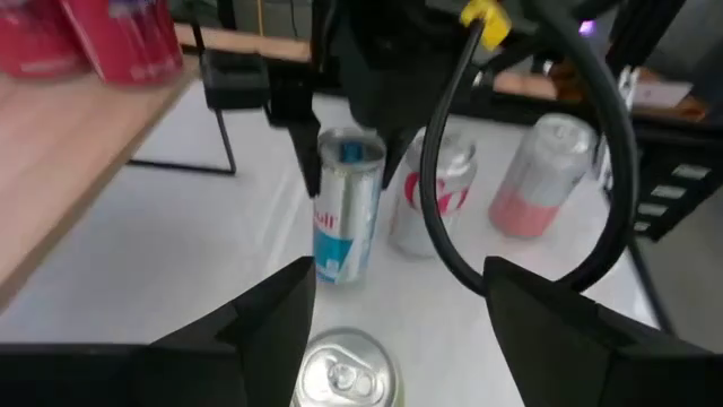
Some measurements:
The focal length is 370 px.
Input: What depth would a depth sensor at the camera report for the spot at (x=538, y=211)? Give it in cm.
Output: ~36.7 centimeters.
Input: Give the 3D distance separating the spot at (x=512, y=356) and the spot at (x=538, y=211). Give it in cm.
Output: ~31.2 centimeters.
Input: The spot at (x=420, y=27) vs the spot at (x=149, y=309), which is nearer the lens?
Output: The spot at (x=420, y=27).
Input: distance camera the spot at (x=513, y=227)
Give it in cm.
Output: ~39.4 centimeters.
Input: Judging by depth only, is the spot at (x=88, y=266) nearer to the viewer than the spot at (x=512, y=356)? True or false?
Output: False.
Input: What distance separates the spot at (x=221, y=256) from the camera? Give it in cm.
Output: ~36.4 centimeters.
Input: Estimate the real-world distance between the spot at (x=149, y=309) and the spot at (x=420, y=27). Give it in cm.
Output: ~31.8 centimeters.
